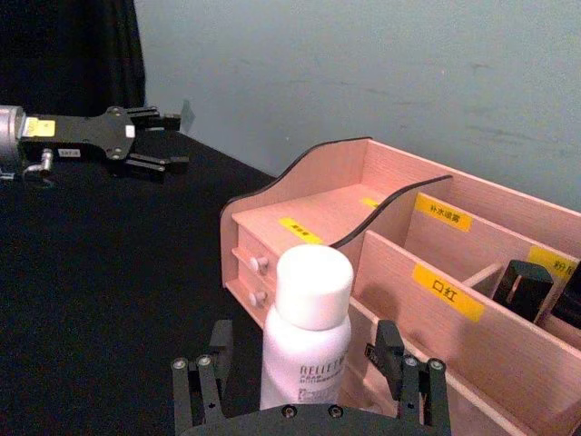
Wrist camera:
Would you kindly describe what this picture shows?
A white bottle stands between the black fingers of a gripper, beside a light wooden organizer with yellow labels on a black surface, with another robot gripper in the background.
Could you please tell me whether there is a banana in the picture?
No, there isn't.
Out of the surface at x=241, y=32 and the surface at x=188, y=325, which one is the farther away?
surface at x=241, y=32
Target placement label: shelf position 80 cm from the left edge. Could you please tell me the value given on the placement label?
The placement label gives a value of 80 cm.
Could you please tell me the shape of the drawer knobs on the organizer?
Small and round
Give me the direct distance from the facial cleanser @ x=306, y=337 to the surface at x=483, y=285. In m, please. Number only.
0.152
Guess how far the facial cleanser @ x=306, y=337 is from the lens. In m, please. Number only.
0.159
Please give distance of the surface at x=79, y=40 from the surface at x=142, y=197. In m, please. Number only.
0.544
